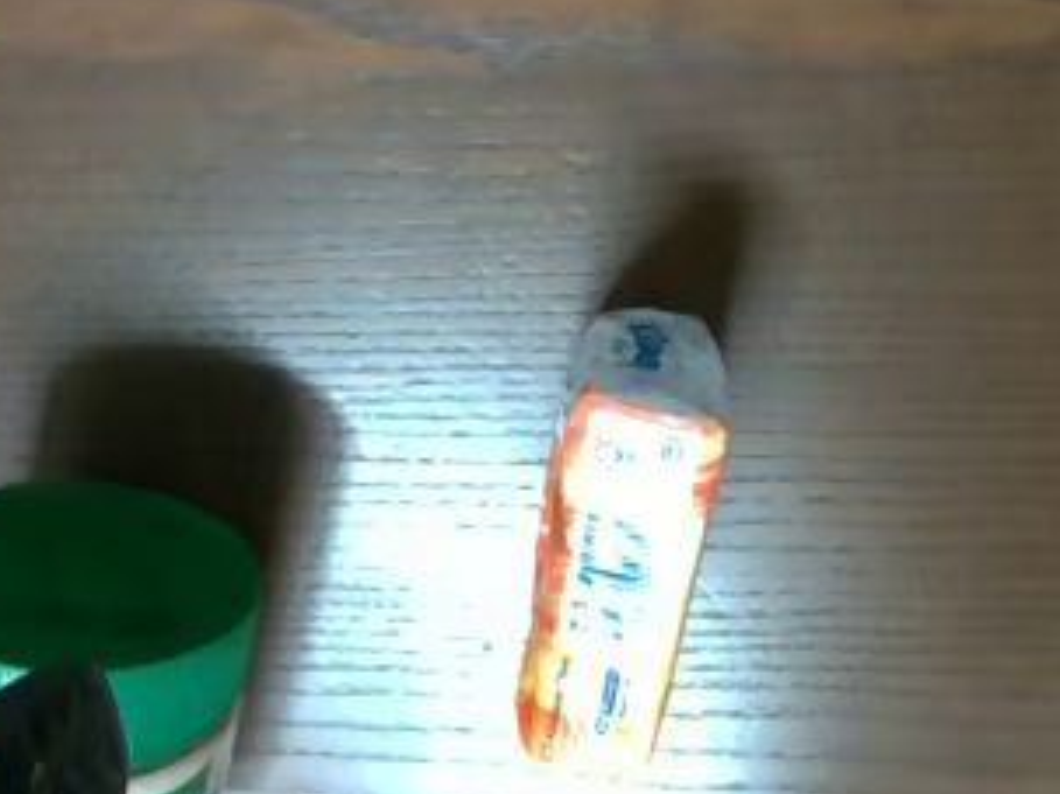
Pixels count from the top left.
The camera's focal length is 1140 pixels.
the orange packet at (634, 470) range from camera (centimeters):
19
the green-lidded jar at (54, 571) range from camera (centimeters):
21
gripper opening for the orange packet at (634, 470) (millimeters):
27
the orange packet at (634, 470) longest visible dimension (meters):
0.08
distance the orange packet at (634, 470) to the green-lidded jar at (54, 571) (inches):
4
